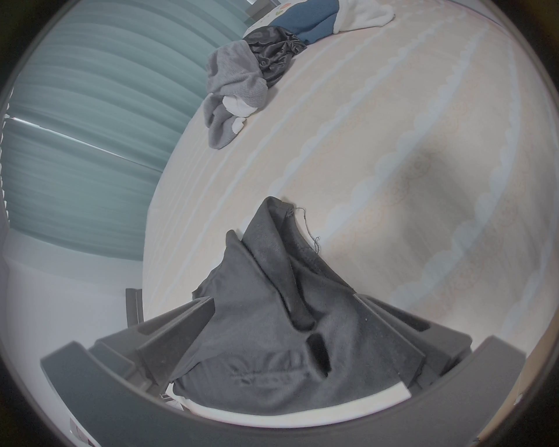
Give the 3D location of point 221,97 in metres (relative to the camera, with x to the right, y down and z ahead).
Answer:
(-0.136, -0.294, 0.274)

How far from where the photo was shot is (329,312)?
9.8 centimetres

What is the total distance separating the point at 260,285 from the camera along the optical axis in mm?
132

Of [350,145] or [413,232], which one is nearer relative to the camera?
[413,232]

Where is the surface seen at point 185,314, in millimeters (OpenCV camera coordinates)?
(-47, 46, 62)

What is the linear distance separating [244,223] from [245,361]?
0.533 feet

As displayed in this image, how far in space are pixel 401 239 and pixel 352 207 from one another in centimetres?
4.4

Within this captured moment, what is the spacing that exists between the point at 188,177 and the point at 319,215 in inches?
17.12

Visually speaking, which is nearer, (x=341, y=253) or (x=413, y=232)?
(x=413, y=232)

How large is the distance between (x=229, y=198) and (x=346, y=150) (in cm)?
17.1

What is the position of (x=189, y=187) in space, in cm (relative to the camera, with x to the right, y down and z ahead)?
(-24.7, -10.0, 37.0)

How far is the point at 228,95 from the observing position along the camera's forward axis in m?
0.235

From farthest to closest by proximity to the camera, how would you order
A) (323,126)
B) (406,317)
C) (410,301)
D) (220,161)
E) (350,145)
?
(220,161) → (323,126) → (350,145) → (410,301) → (406,317)

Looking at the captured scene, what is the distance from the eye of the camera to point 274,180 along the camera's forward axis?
0.171 m

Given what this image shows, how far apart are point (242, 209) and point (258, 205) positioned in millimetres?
30

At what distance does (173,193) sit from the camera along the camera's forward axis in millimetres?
490

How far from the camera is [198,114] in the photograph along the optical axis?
2.281ft

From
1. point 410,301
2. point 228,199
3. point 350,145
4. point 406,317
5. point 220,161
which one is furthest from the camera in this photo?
point 220,161

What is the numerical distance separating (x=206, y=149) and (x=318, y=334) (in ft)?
1.477

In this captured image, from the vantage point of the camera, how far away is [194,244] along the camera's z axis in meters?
0.271

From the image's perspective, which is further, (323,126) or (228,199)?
(228,199)

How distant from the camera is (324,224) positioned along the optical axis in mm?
125

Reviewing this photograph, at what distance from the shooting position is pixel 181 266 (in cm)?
30.0
